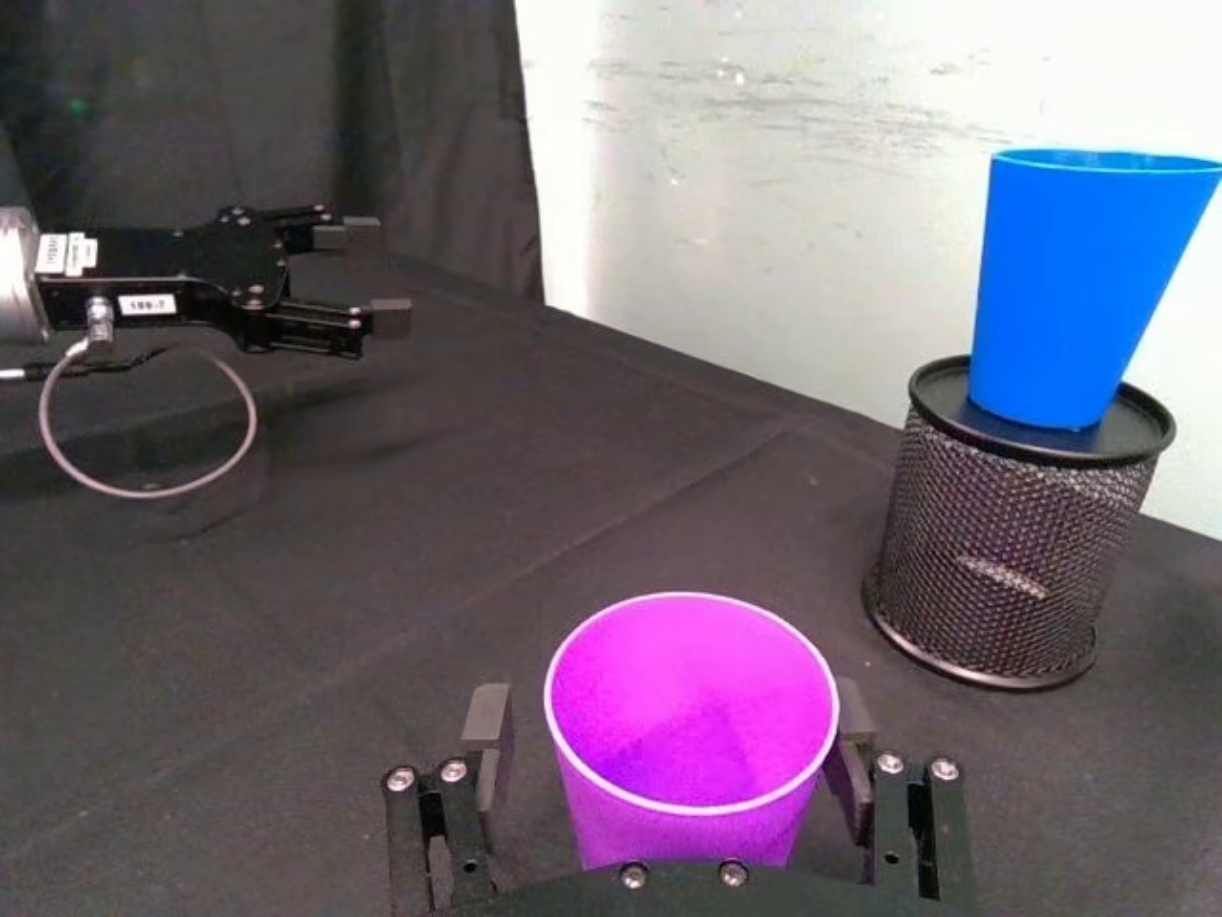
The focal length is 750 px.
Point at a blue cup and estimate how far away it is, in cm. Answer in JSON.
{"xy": [1089, 230], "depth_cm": 21.3}
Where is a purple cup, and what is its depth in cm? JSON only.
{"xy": [694, 707], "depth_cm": 17.1}
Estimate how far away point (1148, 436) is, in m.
0.239
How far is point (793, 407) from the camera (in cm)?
48.9
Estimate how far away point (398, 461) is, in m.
0.424
